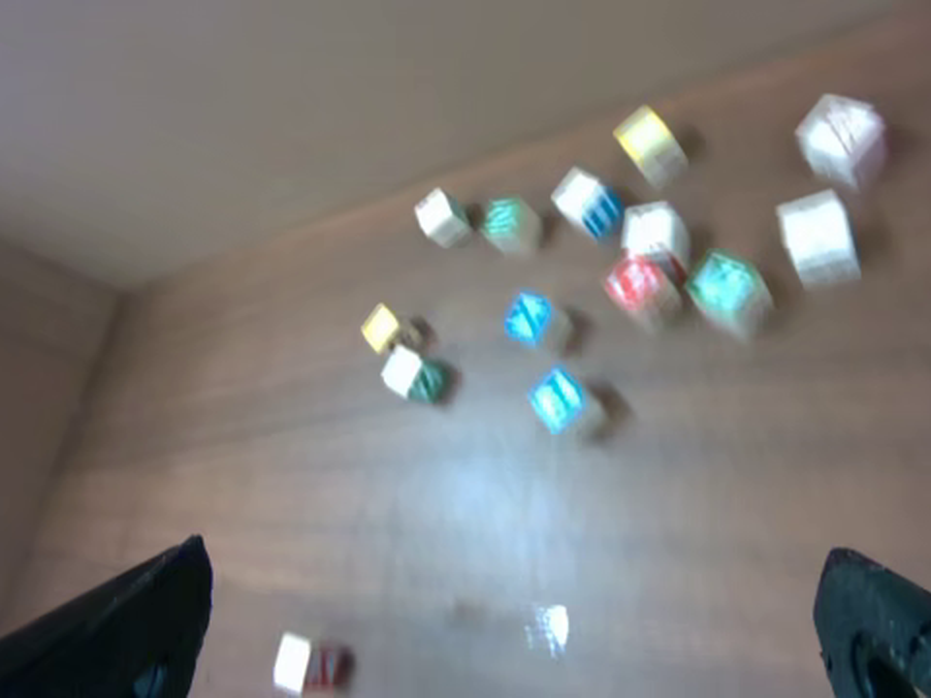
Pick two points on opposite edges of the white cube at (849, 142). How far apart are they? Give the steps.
Actual size ~ 5.0 cm
Edges: (800, 126), (885, 154)
Size in pixels = sqrt((885 - 800)**2 + (154 - 126)**2) = 89 px
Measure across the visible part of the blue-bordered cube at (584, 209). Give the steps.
Actual size ~ 3.5 cm
Edges: (574, 224), (604, 184)
Size in pixels = sqrt((604 - 574)**2 + (224 - 184)**2) = 50 px
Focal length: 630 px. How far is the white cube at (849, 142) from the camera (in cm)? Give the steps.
Depth = focal length * actual size / size in pixels = 630 * 5.0 / 89 = 35.4 cm
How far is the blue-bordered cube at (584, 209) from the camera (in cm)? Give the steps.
Depth = focal length * actual size / size in pixels = 630 * 3.5 / 50 = 44.1 cm
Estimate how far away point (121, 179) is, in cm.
66.7
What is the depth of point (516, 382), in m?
0.452
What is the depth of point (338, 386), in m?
0.565
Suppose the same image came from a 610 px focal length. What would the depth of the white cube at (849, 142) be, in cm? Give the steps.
Depth = focal length * actual size / size in pixels = 610 * 5.0 / 89 = 34.3 cm
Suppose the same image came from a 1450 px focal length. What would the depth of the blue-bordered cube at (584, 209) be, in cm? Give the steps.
Depth = focal length * actual size / size in pixels = 1450 * 3.5 / 50 = 101.5 cm
